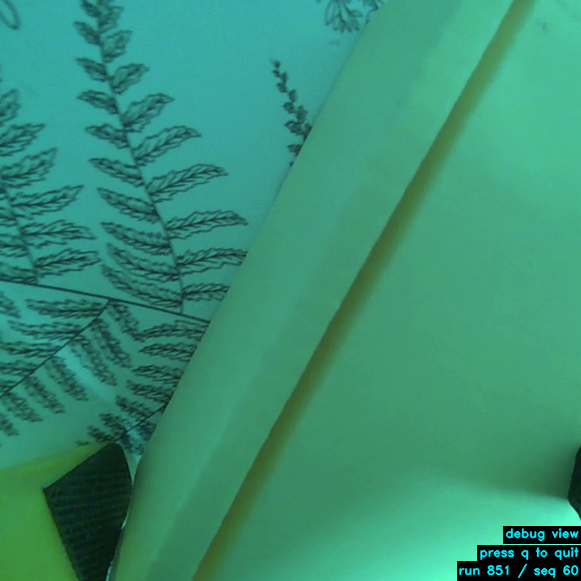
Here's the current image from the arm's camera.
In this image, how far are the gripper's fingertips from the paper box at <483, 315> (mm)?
40

